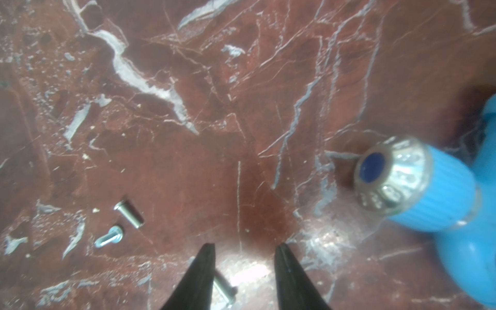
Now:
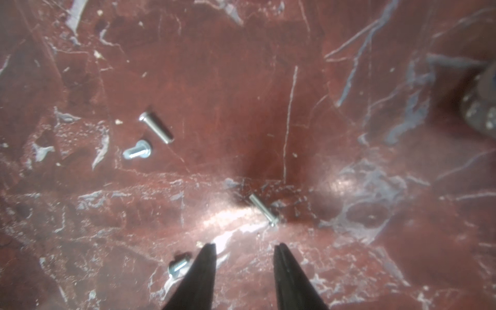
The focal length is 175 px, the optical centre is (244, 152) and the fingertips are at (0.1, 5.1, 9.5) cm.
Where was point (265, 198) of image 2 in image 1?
[226, 274]
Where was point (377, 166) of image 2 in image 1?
[313, 235]
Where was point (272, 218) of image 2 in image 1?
[229, 299]
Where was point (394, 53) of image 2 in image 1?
[303, 150]
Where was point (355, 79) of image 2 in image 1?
[281, 169]
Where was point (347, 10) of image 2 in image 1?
[267, 125]
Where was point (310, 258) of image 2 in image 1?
out of view
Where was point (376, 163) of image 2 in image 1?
[311, 233]
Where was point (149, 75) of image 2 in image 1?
[127, 171]
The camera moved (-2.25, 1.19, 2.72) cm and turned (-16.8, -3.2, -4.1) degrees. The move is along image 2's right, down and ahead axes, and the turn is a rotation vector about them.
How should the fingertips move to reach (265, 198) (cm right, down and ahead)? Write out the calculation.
In image 1: (226, 274)
Lens distortion: small
Corrected for the turn = (226, 274) rotated by (16.8, 3.2, 4.1) degrees = (232, 208)
Disparity in x = 232 - 265 = -33 px
Pixels from centre = 232 - 244 = -12 px
Depth = (focal length * move right - pixels from centre * move ahead) / disparity = (175 * (-2.25) - (-12) * 2.72) / (-33) = (-393.75 - (-32.64)) / (-33) = -361.11 / (-33) = 10.9 cm
Right of the camera ≈ 1.3 cm
Down from the camera ≈ 2.7 cm
Offset = (right, down, depth) - fingertips = (1.3, 2.7, 10.9) - (0.1, 5.1, 9.5) = (1.2, -2.4, 1.4) cm
If I closed now, would that point be between the fingertips? no
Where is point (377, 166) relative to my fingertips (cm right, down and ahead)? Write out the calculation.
In image 1: (313, 235)
Lens distortion: small
Corrected for the turn = (313, 235) rotated by (16.8, 3.2, 4.1) degrees = (314, 184)
Disparity in x = 314 - 377 = -63 px
Pixels from centre = 314 - 244 = 70 px
Depth = (focal length * move right - pixels from centre * move ahead) / disparity = (175 * (-2.25) - 70 * 2.72) / (-63) = (-393.75 - 190.4) / (-63) = -584.15 / (-63) = 9.3 cm
Right of the camera = (x - centre x) * depth / focal length = (377 - 244) * 9.3 / 175 = 7.1 cm
Down from the camera = (y - centre y) * depth / focal length = (166 - 152) * 9.3 / 175 = 0.7 cm
Offset = (right, down, depth) - fingertips = (7.1, 0.7, 9.3) - (0.1, 5.1, 9.5) = (7.0, -4.4, -0.2) cm
If I closed now, would that point be between the fingertips? no
